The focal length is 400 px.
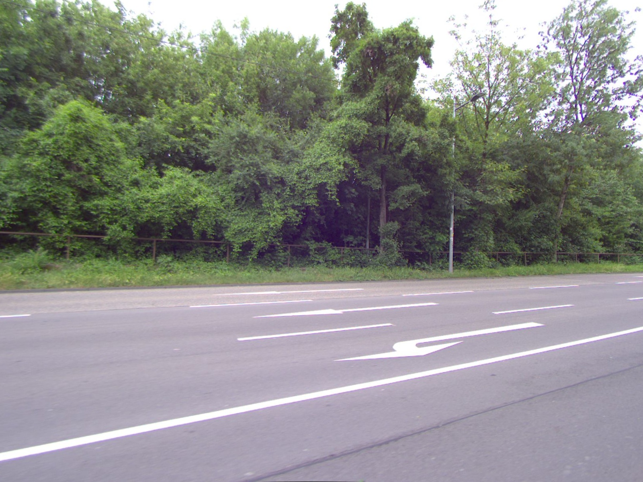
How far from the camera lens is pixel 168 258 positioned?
14132mm

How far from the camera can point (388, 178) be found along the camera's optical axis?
60.9ft

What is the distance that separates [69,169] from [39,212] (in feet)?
5.16

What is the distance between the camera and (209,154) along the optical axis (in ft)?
58.3

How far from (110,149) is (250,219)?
5245 mm

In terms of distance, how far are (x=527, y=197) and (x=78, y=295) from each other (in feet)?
79.3

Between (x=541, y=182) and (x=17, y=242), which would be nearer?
(x=17, y=242)

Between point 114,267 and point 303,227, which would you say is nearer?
point 114,267

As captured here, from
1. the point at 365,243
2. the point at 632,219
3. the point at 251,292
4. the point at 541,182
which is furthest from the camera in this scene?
the point at 632,219

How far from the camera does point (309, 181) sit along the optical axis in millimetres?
15040

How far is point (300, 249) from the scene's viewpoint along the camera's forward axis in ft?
56.4

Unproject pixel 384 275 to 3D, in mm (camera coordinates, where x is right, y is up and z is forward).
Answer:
(2507, -1341, 15839)

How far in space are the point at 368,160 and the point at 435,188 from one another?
6.64 meters

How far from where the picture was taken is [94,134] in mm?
12882

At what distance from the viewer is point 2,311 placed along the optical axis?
284 inches

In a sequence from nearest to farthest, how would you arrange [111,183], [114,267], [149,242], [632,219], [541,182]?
[114,267] < [111,183] < [149,242] < [541,182] < [632,219]

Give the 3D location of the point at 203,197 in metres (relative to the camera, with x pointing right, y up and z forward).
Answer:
(-4.07, 1.45, 13.61)

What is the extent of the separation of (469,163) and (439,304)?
43.0 feet

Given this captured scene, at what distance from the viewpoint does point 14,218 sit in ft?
40.9

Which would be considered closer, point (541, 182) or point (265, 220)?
point (265, 220)

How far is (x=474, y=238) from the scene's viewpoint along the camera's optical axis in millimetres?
20237

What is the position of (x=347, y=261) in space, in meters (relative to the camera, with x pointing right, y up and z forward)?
(1.12, -0.87, 17.25)

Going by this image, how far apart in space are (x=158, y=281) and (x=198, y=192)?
3569mm
